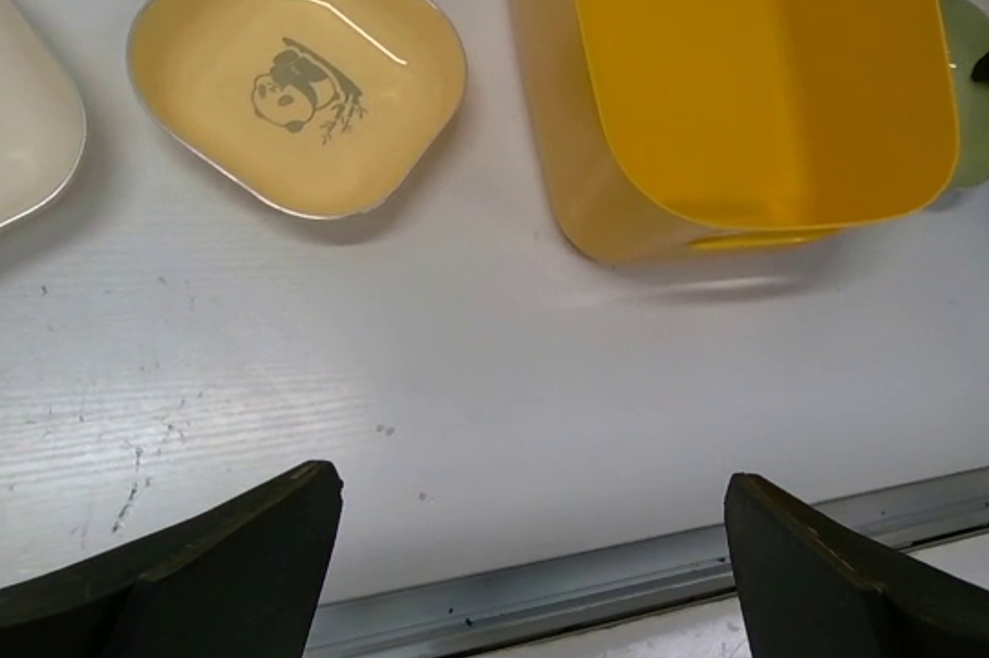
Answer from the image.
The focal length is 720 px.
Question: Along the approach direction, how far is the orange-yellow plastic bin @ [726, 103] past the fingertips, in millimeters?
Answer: 365

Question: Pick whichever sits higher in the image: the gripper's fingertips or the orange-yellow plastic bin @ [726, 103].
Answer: The orange-yellow plastic bin @ [726, 103]

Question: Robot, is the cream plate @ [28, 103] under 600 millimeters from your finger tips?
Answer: Yep

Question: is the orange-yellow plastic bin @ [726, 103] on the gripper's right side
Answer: Yep

